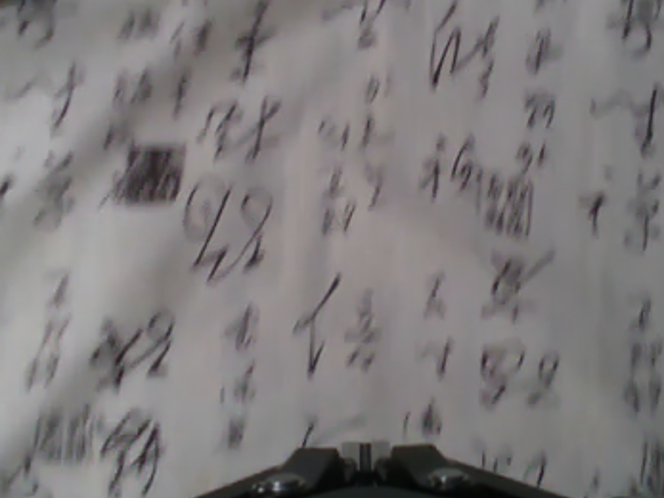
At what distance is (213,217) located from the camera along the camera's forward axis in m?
0.435

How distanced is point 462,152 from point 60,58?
0.200m

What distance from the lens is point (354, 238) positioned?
436mm

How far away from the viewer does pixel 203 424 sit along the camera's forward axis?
43.9 centimetres

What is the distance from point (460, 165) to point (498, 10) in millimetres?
81

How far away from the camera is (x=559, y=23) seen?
43.3cm

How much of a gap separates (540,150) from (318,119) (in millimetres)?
114

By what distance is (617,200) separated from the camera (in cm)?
43.4

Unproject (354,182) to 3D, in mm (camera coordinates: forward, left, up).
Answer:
(435, -12, 33)

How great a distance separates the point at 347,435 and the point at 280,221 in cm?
11.3

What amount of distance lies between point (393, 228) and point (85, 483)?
19.8 cm

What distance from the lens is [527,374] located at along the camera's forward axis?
43.5cm

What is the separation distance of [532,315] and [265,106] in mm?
172

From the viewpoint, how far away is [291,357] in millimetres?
437

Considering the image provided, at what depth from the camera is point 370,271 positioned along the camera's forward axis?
17.17 inches

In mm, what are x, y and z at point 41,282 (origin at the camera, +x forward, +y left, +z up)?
(438, 143, -16)

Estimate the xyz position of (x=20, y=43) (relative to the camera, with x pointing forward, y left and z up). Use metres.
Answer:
(0.409, 0.144, 0.096)

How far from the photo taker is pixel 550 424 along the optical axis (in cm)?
43.5
